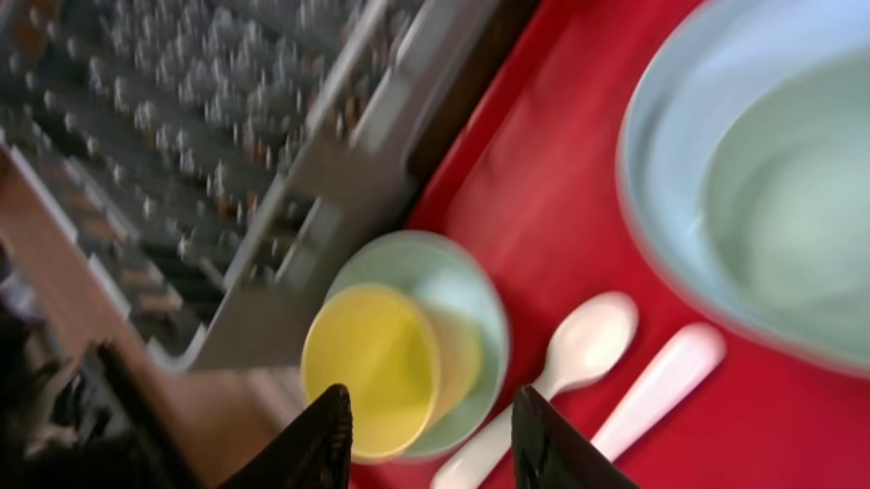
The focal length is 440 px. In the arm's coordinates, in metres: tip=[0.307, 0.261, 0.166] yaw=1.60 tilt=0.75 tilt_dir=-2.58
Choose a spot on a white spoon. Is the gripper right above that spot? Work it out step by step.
White spoon: at (593, 334)
Where the gripper would land: (557, 361)
Error right in the image ≈ 0.019 m
Error up in the image ≈ 0.014 m
Image right, in the arm's axes = (cos(yaw), sin(yaw)) = (cos(1.60), sin(1.60)) = (-0.029, 1.000)
Image up, in the arm's axes = (-sin(yaw), cos(yaw)) = (-1.000, -0.029)
Move = error right × image right + error up × image up = 0.019 × (-0.029, 1.000) + 0.014 × (-1.000, -0.029) = (-0.015, 0.019) m
Target = tip + move = (0.307, 0.261) + (-0.015, 0.019) = (0.292, 0.280) m
Distance to move = √((-0.015)² + 0.019²) = 0.024 m
Lined up (within 0.02 m)? 0.024 ≥ 0.02, so no
